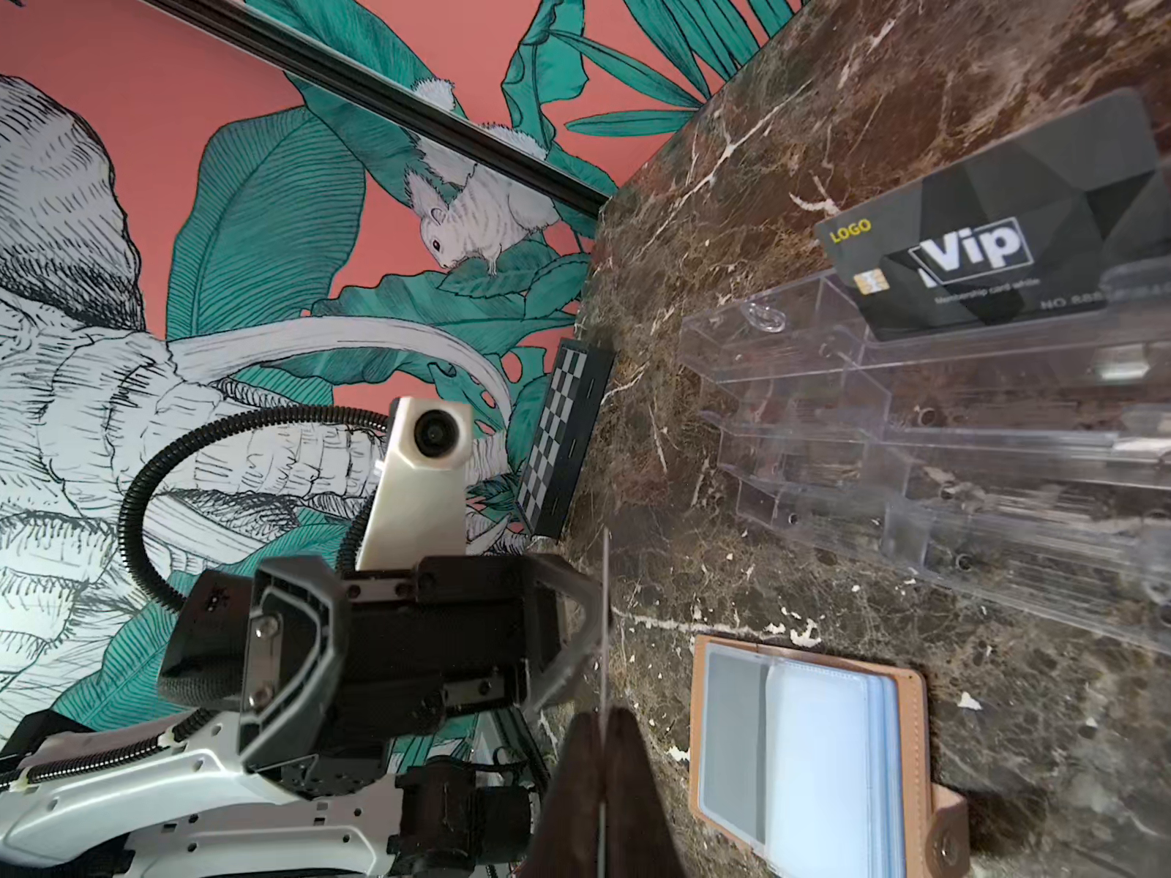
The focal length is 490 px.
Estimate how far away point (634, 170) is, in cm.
73.6
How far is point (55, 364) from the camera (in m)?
0.585
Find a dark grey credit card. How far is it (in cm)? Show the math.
Position in the image: (991, 245)
Edge pixels: (973, 154), (1044, 317)
Apparent size = sqrt((1044 - 973)^2 + (317 - 154)^2) = 178 px
True size: about 5.2 cm
Depth = focal length * true size / apparent size = 490 * 5.2 / 178 = 14.3 cm
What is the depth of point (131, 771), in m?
0.298
